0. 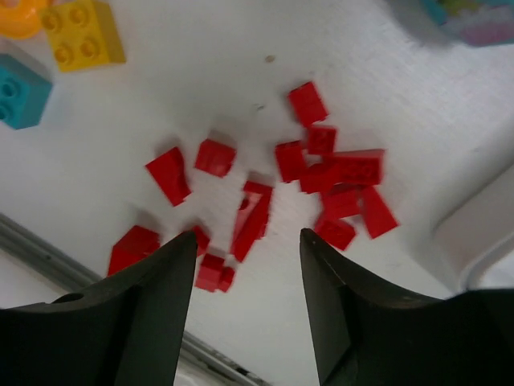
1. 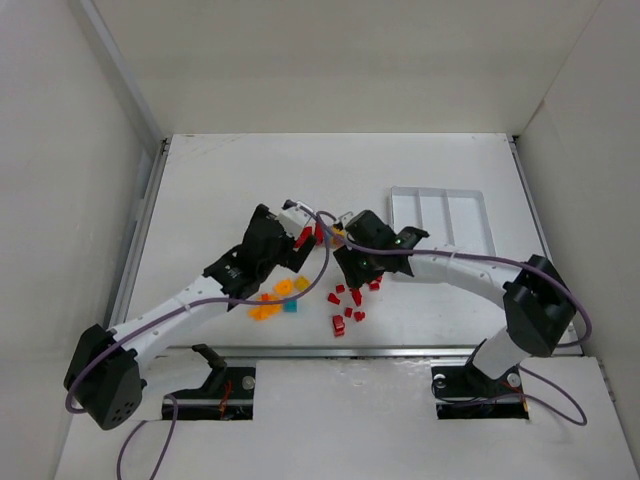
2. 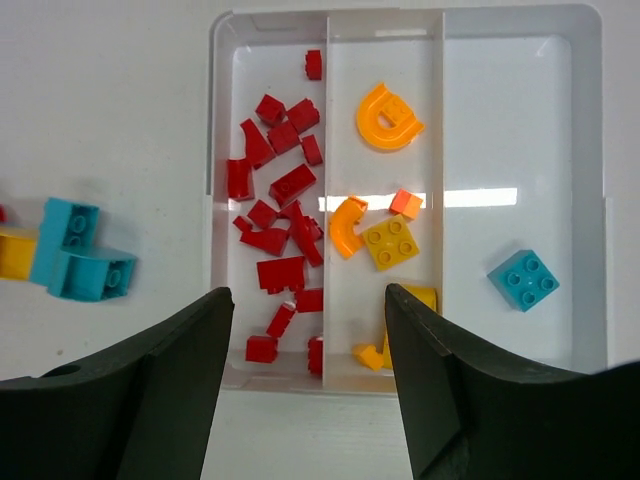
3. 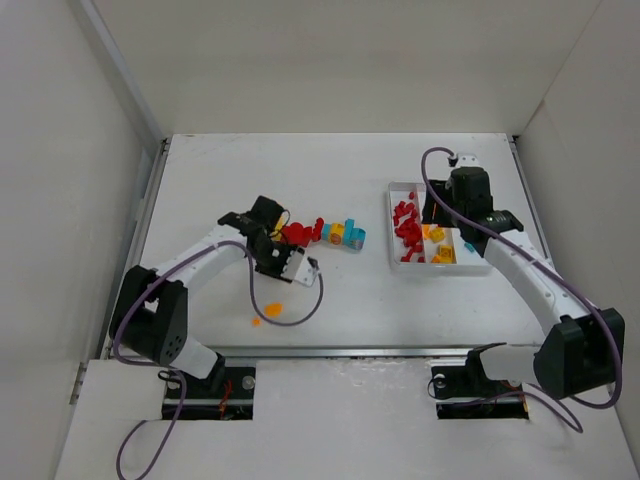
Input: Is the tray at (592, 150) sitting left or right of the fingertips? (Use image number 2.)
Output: right
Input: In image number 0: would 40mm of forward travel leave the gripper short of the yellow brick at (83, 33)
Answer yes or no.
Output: yes
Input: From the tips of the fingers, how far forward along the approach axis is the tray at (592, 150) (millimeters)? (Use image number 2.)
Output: 137mm
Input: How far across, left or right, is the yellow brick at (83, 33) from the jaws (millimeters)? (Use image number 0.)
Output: left 87mm
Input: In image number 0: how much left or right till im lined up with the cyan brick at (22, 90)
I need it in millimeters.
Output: left 131mm
